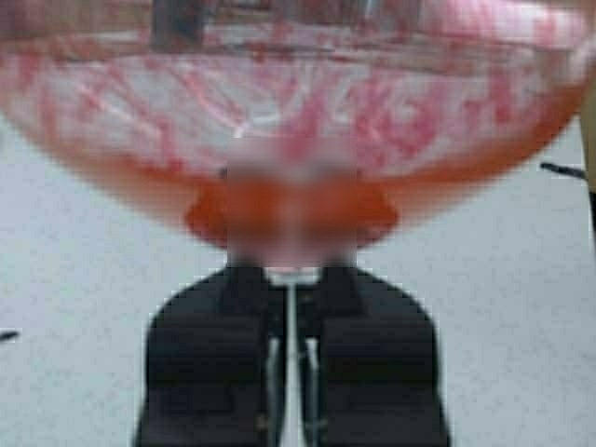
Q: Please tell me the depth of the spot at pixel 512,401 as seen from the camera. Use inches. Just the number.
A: 9.6
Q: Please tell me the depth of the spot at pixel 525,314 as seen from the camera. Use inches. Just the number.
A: 12.1
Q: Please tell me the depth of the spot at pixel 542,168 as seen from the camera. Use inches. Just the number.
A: 20.9
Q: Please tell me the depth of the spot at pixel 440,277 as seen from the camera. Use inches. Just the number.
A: 13.2
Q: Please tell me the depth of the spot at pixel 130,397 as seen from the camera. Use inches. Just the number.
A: 9.1
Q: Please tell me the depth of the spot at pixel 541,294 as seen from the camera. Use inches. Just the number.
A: 12.9
